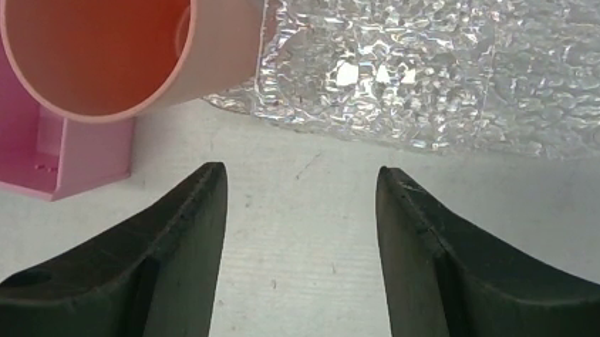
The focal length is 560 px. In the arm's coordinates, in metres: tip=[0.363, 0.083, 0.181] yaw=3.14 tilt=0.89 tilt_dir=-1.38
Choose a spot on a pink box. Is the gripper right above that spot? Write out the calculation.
Pink box: at (10, 145)
Going straight down, the gripper lands at: (374, 140)
Error right in the picture ≈ -0.226 m
Error up in the picture ≈ -0.006 m
Picture right, in the arm's axes = (cos(yaw), sin(yaw)) = (cos(3.14), sin(3.14)) = (-1.000, 0.002)
Picture up, in the arm's axes = (-sin(yaw), cos(yaw)) = (-0.002, -1.000)
Move = error right × picture right + error up × picture up = -0.226 × (-1.000, 0.002) + (-0.006) × (-0.002, -1.000) = (0.226, 0.006) m
Goal = tip + move = (0.363, 0.083) + (0.226, 0.006) = (0.589, 0.089) m
Length of the move = √(0.226² + 0.006²) = 0.226 m
Lined up (within 0.02 m)? 0.226 ≥ 0.02, so no
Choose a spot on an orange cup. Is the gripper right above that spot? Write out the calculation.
Orange cup: at (121, 24)
Going straight down, the gripper lands at: (374, 140)
Error right in the picture ≈ -0.127 m
Error up in the picture ≈ 0.062 m
Picture right, in the arm's axes = (cos(yaw), sin(yaw)) = (cos(3.14), sin(3.14)) = (-1.000, 0.002)
Picture up, in the arm's axes = (-sin(yaw), cos(yaw)) = (-0.002, -1.000)
Move = error right × picture right + error up × picture up = -0.127 × (-1.000, 0.002) + 0.062 × (-0.002, -1.000) = (0.127, -0.062) m
Goal = tip + move = (0.363, 0.083) + (0.127, -0.062) = (0.490, 0.021) m
Length of the move = √(0.127² + (-0.062)²) = 0.141 m
Lined up (within 0.02 m)? 0.141 ≥ 0.02, so no
